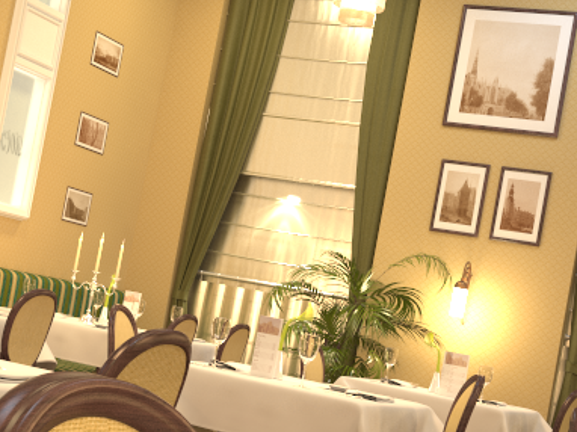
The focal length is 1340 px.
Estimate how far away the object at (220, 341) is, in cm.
609.7
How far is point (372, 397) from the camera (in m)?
5.901
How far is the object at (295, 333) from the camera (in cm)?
614.3
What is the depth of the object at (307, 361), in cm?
577.2
